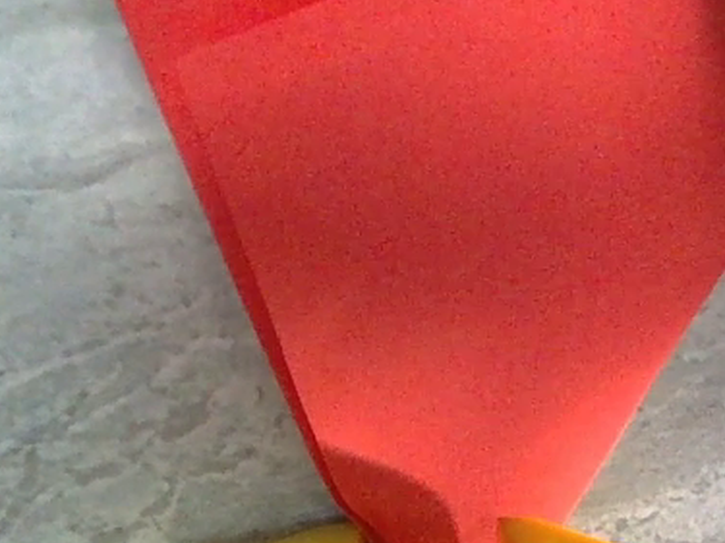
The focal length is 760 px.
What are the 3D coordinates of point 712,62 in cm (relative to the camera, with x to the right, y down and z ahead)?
(3.7, -2.2, 7.7)

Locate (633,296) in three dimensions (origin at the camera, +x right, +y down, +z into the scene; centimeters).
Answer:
(3.2, 0.3, 8.6)

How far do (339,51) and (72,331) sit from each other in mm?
37

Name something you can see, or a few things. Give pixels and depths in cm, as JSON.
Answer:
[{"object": "sheet", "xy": [486, 256], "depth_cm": 8.0}]

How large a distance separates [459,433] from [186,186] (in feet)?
0.136

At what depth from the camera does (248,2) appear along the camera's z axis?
0.066 m

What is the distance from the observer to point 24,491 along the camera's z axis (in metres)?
0.080

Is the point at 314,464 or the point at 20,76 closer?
the point at 20,76

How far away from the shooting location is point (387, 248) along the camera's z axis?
77 millimetres

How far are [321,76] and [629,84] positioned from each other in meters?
0.032

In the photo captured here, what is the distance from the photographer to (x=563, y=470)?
9.4 cm

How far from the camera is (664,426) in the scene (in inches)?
3.76

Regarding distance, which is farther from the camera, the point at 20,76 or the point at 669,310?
the point at 669,310

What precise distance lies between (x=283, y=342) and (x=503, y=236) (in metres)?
0.025

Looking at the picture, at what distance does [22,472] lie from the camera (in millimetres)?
79

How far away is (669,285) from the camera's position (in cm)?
8.7

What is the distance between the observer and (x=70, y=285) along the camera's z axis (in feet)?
0.239
